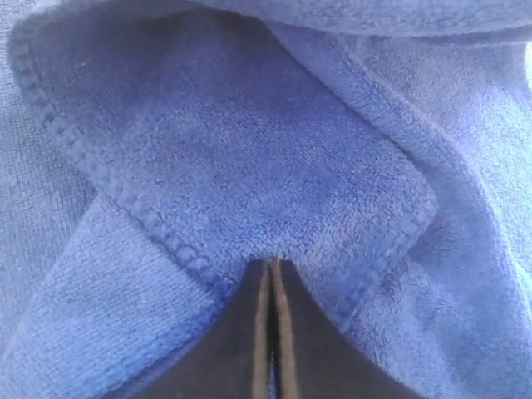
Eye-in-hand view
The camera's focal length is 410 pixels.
the blue towel located at x=347, y=139 offset from the fingertips along pointing direction (centimetres): 5
the blue towel located at x=347, y=139 offset left or right of the jaws (centimetres): 3 to the right
up-down alignment to the blue towel located at x=347, y=139, tool frame (centimetres): 3 up
